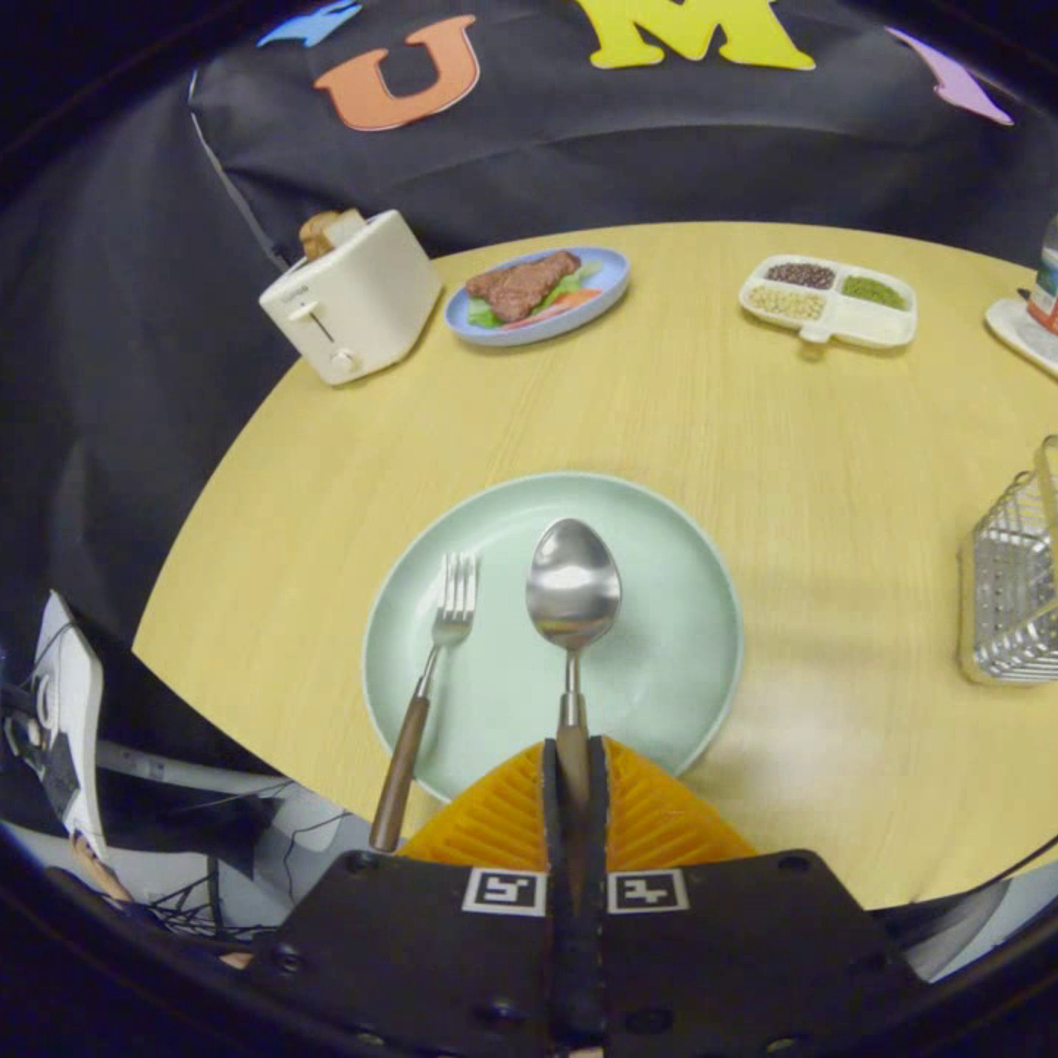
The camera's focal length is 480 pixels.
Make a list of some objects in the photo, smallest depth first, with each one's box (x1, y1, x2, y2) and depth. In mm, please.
1. light green plate: [363, 473, 742, 801], 221 mm
2. fork with brown handle: [369, 553, 478, 852], 262 mm
3. white divided tray: [739, 254, 918, 348], 331 mm
4. white toaster: [260, 210, 442, 385], 376 mm
5. cooked steak: [466, 250, 580, 323], 430 mm
6. blue oval plate: [444, 247, 629, 347], 446 mm

